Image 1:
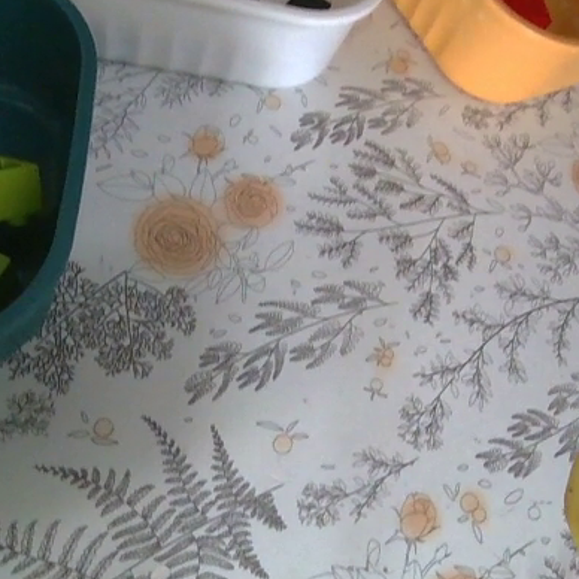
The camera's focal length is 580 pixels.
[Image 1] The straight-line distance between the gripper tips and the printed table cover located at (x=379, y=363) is 18 centimeters.
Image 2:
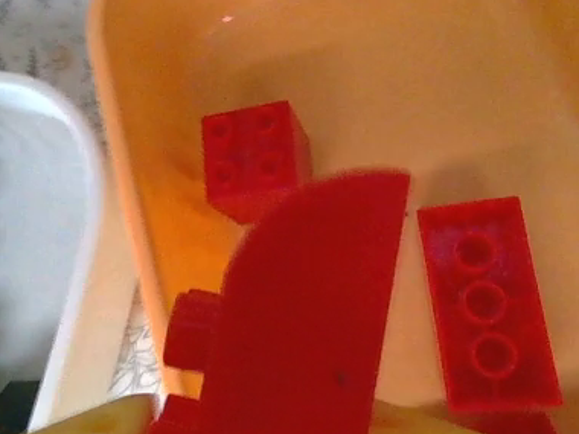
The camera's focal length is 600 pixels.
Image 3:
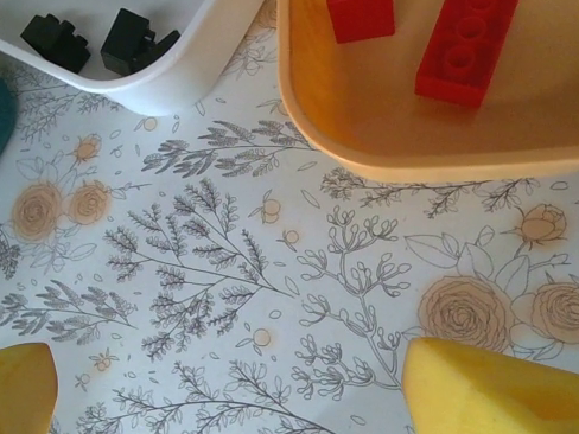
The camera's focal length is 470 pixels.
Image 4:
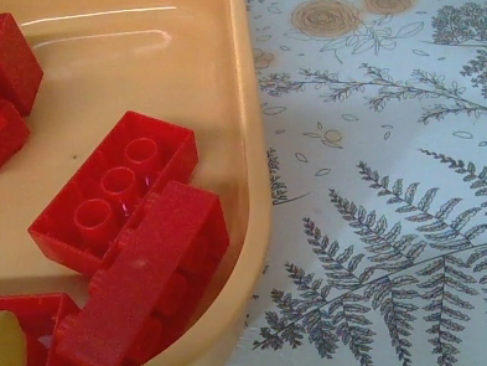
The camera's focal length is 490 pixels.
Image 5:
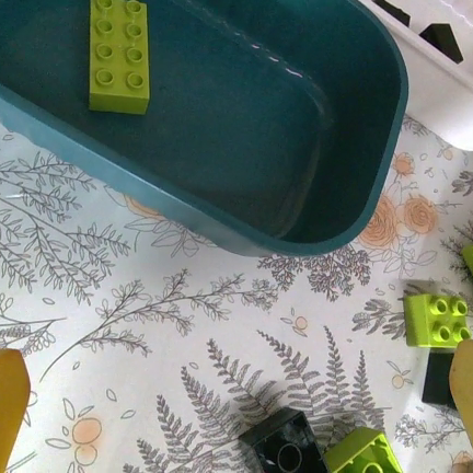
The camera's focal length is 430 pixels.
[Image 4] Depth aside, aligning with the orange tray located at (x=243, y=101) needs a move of 0 centimeters to the left and 2 centimeters up.
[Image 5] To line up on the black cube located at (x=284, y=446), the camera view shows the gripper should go down.
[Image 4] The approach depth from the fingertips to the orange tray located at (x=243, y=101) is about 7 centimeters.
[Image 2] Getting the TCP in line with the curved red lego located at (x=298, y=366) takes 1 centimeter to the right and 3 centimeters up.
